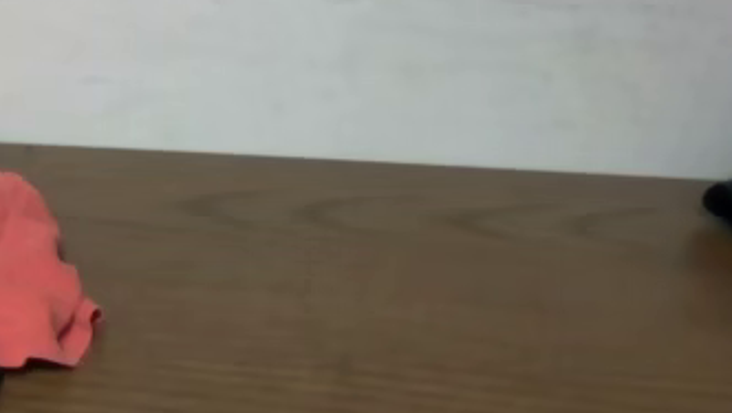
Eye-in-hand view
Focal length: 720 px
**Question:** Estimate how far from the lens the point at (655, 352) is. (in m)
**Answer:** Close to 0.441 m.

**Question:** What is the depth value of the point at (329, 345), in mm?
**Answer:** Somewhere near 398 mm.

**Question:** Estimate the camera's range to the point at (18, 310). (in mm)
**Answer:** Approximately 338 mm.

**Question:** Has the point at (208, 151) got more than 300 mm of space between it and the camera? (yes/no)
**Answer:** Yes

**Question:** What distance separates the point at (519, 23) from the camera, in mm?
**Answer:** It's roughly 608 mm from the lens.

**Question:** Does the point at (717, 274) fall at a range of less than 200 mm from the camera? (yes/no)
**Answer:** No

